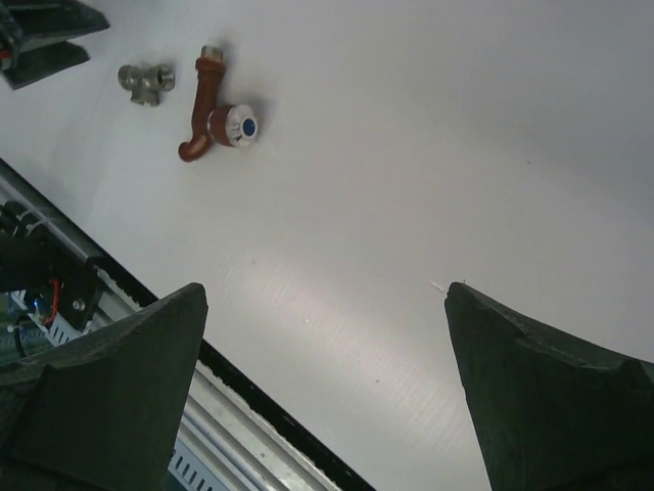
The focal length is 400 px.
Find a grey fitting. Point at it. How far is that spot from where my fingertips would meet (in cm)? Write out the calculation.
Where the fingertips would meet: at (325, 290), depth: about 14.9 cm
Grey fitting: at (144, 82), depth: about 39.9 cm
Ahead = object depth - fingertip depth = 39.9 - 14.9 = 25.0 cm
Right of the fingertips: about -18.5 cm
Down from the fingertips: about -18.1 cm
Straight-line distance = sqrt(ahead^2 + right^2 + down^2) = sqrt(25.0^2 + (-18.5)^2 + (-18.1)^2) = 36.0 cm
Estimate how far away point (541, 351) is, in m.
0.086
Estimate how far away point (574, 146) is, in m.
0.277
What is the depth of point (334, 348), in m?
0.354
